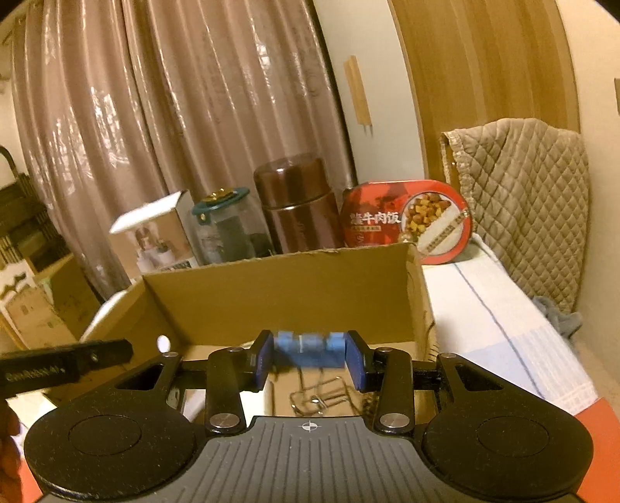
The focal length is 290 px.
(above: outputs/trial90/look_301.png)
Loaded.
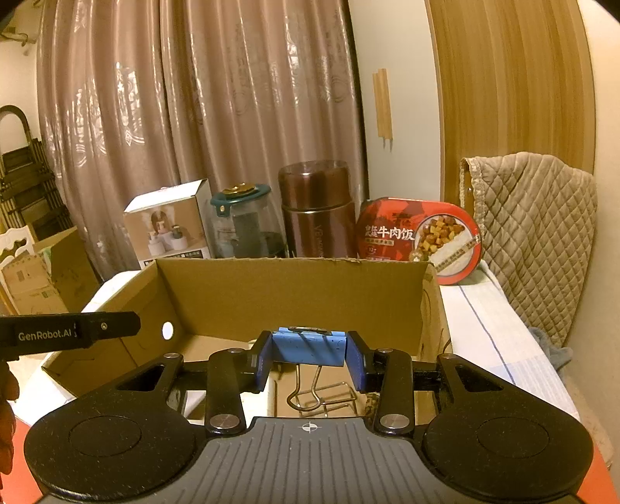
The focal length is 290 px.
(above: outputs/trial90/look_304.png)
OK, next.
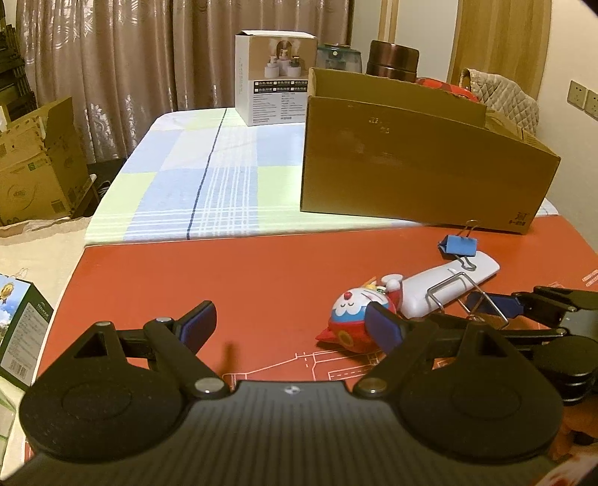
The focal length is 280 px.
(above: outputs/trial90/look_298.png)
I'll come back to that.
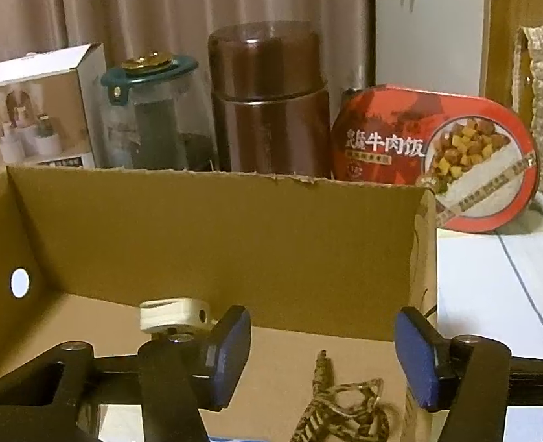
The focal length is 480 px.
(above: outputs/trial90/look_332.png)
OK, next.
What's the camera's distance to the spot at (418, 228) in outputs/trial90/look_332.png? 0.27 metres
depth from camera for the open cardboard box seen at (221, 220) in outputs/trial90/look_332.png 0.33 metres
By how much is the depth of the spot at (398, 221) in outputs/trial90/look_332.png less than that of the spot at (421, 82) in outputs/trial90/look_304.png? 0.20 metres
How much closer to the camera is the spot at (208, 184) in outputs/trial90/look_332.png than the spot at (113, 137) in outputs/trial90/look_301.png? 0.81 metres
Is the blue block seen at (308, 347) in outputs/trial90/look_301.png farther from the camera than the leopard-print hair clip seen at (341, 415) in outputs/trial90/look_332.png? nope
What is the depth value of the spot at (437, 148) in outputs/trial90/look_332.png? 0.44 metres
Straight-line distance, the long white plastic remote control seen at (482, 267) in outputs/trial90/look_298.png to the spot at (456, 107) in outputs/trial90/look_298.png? 0.31 metres
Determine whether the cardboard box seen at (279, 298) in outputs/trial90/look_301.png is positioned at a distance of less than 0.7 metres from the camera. yep
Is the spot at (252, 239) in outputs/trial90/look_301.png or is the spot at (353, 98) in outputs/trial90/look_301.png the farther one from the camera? the spot at (353, 98) in outputs/trial90/look_301.png
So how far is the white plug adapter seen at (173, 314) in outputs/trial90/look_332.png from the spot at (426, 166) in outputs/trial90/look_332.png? 0.28 metres
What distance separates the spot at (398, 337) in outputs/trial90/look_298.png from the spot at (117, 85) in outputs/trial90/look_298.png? 1.62 metres
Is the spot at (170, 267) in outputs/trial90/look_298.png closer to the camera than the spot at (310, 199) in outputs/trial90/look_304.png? yep
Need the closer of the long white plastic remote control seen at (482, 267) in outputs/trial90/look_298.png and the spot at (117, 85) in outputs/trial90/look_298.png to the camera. the long white plastic remote control seen at (482, 267) in outputs/trial90/look_298.png
